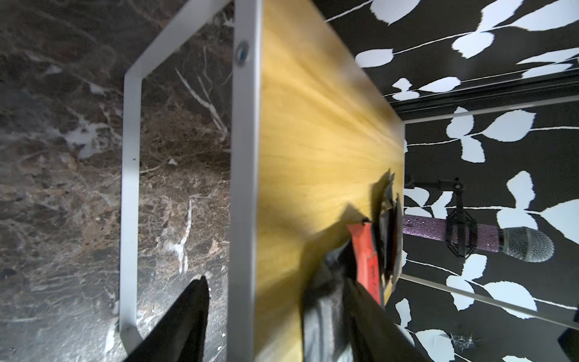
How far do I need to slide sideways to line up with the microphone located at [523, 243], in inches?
Right by 14.5 in.

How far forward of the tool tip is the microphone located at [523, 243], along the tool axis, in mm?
Approx. 172 mm.

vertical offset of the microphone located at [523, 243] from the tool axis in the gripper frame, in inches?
Down by 5.5 in.

